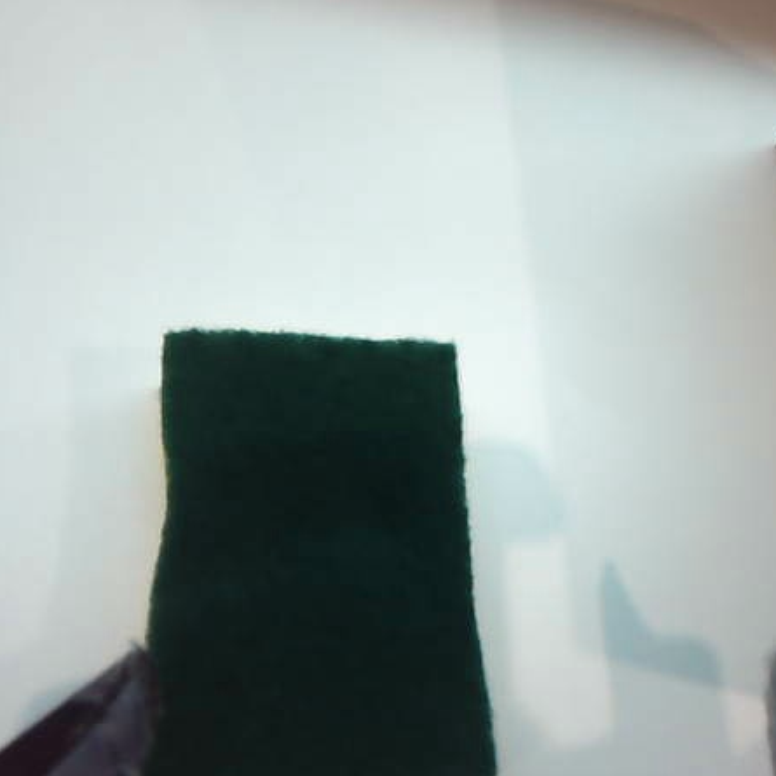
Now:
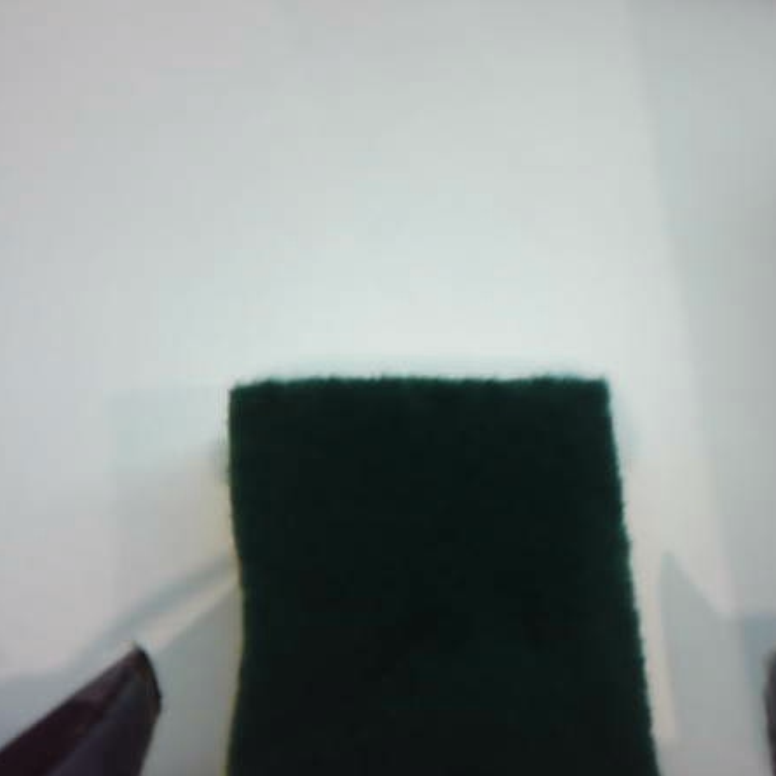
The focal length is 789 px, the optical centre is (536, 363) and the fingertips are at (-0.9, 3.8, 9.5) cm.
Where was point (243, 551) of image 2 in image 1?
[169, 450]
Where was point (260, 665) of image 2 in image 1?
[178, 531]
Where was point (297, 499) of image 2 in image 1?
[210, 410]
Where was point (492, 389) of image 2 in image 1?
[366, 346]
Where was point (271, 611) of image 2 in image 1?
[188, 494]
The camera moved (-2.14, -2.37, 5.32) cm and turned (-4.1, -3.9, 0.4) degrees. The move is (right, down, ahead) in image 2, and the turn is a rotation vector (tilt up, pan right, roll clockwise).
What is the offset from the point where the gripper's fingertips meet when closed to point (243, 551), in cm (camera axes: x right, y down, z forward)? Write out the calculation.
In image 1: (169, 450)
Lens distortion: small
With the camera's turn undone = (169, 450) rotated by (4.1, 3.9, -0.4) degrees = (235, 394)
Shift in y = 394 - 551 = -157 px
Pixels from centre = 394 - 363 = 31 px
Depth = (focal length × move down - pixels from centre × move ahead) / shift = (789 × (-2.37) - 31 × 5.32) / (-157) = (-1869.93 - 164.92) / (-157) = -2034.85 / (-157) = 13.0 cm
Right of the camera = (x - centre x) × depth / focal length = (243 - 536) × 13.0 / 789 = -4.8 cm
Down from the camera = (y - centre y) × depth / focal length = (551 - 363) × 13.0 / 789 = 3.1 cm
Offset = (right, down, depth) - fingertips = (-4.8, 3.1, 13.0) - (-0.9, 3.8, 9.5) = (-3.9, -0.7, 3.5) cm
Between the fingers? no
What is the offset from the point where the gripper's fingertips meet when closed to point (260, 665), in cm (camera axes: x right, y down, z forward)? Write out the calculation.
In image 1: (178, 531)
Lens distortion: small
With the camera's turn undone = (178, 531) rotated by (4.1, 3.9, -0.4) degrees = (246, 471)
Shift in y = 471 - 665 = -194 px
Pixels from centre = 471 - 363 = 108 px
Depth = (focal length × move down - pixels from centre × move ahead) / shift = (789 × (-2.37) - 108 × 5.32) / (-194) = (-1869.93 - 574.56) / (-194) = -2444.49 / (-194) = 12.6 cm
Right of the camera = (x - centre x) × depth / focal length = (260 - 536) × 12.6 / 789 = -4.4 cm
Down from the camera = (y - centre y) × depth / focal length = (665 - 363) × 12.6 / 789 = 4.8 cm
Offset = (right, down, depth) - fingertips = (-4.4, 4.8, 12.6) - (-0.9, 3.8, 9.5) = (-3.5, 1.0, 3.1) cm
Between the fingers? no
